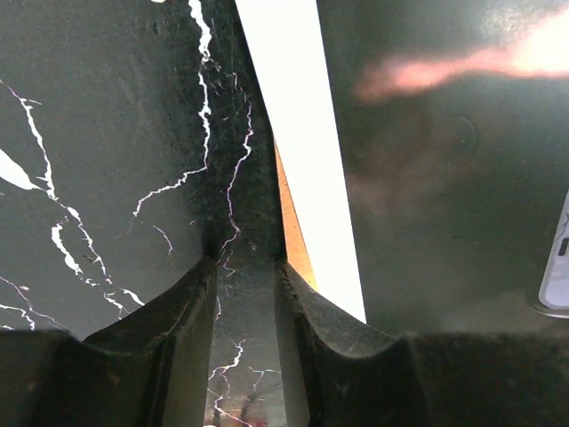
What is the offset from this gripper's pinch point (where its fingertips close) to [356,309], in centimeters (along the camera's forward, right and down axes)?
(2.5, 4.7, 2.3)

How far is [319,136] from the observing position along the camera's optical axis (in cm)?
11.1

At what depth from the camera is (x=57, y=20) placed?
0.274 feet

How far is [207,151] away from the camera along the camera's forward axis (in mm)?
111

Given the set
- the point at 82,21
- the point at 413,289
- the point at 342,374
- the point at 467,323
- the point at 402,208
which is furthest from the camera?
the point at 467,323

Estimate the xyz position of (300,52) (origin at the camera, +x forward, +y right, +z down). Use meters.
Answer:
(0.095, 0.004, -0.039)

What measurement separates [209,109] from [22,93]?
0.049 metres

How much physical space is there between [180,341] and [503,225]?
122 millimetres

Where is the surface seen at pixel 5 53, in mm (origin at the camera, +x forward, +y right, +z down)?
(87, -67, -39)

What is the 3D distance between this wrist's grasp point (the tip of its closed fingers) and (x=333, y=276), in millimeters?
37

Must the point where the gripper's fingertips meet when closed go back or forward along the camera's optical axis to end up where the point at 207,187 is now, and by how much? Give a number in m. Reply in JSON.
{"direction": "back", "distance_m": 0.028}

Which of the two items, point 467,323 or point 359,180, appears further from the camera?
point 467,323

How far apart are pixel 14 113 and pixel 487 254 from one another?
0.166m

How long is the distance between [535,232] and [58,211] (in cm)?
16.8

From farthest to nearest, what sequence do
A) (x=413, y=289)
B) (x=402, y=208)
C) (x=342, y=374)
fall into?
(x=413, y=289), (x=402, y=208), (x=342, y=374)

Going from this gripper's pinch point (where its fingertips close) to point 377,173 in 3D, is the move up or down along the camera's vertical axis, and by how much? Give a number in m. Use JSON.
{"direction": "up", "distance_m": 0.031}

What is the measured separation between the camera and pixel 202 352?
4.10 inches

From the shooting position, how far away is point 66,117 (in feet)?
0.326

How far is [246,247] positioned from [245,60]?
0.223ft

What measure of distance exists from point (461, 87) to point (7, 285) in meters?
0.175

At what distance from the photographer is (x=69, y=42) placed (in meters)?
0.087

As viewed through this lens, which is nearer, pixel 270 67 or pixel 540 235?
pixel 270 67

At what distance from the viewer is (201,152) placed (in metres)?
0.111

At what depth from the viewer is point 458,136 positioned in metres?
0.116

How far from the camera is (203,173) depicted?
11.6 cm

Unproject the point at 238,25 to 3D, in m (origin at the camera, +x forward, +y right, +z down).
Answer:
(0.088, -0.011, -0.044)

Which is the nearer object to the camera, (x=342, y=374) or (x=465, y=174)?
(x=342, y=374)
